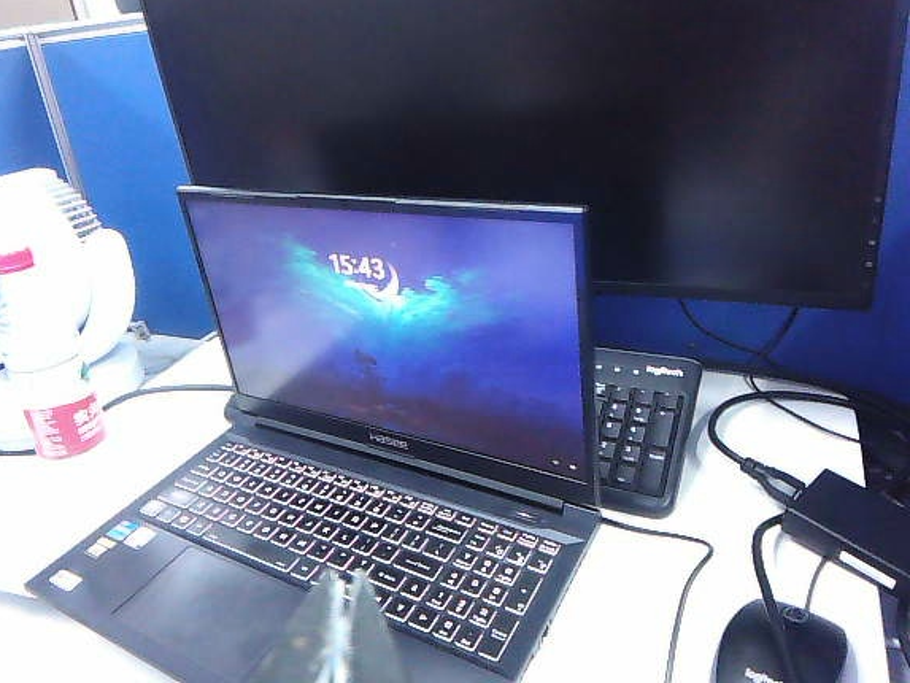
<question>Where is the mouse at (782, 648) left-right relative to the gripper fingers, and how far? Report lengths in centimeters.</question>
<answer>20.4 centimeters to the right</answer>
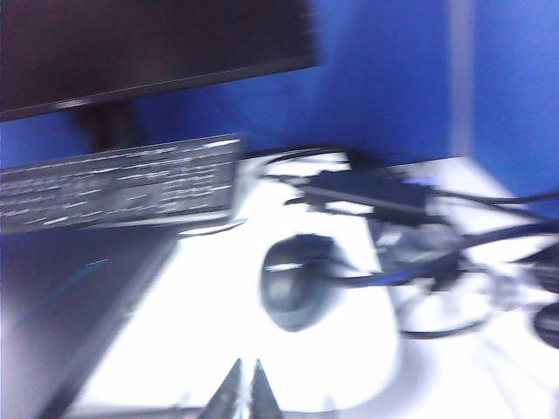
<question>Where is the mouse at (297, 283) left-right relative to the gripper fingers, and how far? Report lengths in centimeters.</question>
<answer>1.5 centimeters to the right</answer>
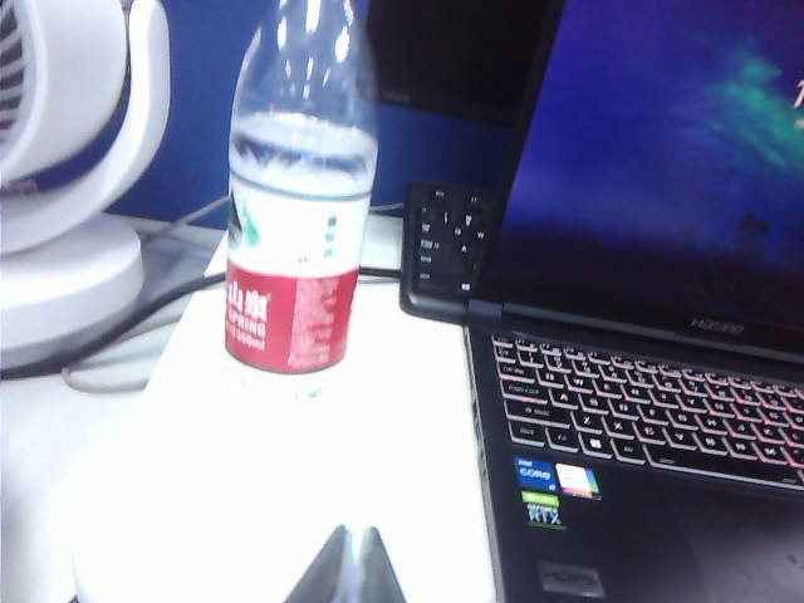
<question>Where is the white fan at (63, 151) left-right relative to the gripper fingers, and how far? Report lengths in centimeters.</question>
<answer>20.9 centimeters to the left</answer>
